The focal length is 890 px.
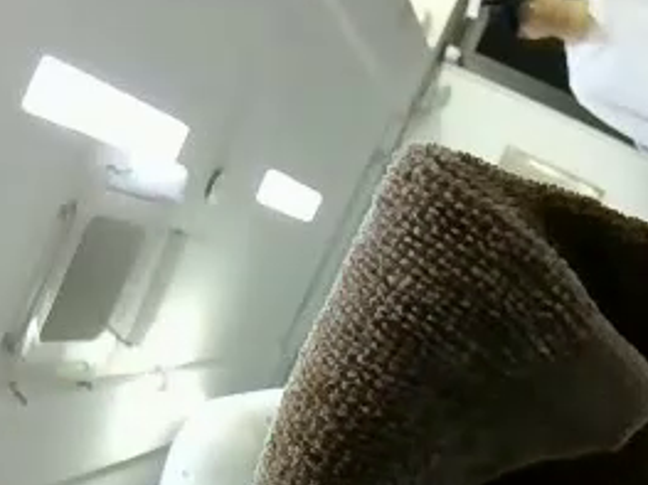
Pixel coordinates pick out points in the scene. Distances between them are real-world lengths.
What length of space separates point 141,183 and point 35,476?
1.246 metres

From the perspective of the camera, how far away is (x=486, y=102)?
241.37 inches

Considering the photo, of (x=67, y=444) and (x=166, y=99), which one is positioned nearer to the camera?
(x=166, y=99)

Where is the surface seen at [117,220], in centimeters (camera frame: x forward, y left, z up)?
(320.5, 74.6, 8.4)

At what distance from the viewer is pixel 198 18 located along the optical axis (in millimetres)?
3130

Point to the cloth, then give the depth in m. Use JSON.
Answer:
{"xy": [585, 481], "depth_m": 0.143}

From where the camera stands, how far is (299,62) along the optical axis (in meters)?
4.114

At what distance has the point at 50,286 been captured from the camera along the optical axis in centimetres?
291.7

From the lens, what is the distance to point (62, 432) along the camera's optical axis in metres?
3.454

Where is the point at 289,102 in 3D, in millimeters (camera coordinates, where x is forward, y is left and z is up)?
(4179, 156, 657)

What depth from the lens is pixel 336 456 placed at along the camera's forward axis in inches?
4.90

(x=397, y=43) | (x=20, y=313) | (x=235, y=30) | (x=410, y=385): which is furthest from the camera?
(x=397, y=43)

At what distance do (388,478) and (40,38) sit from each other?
2457mm

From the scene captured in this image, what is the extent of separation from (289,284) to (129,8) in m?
2.809

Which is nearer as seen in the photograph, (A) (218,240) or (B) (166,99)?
(B) (166,99)

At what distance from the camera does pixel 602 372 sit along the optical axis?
128 millimetres

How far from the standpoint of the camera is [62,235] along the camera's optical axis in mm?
2886

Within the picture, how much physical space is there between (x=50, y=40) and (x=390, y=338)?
8.180 feet
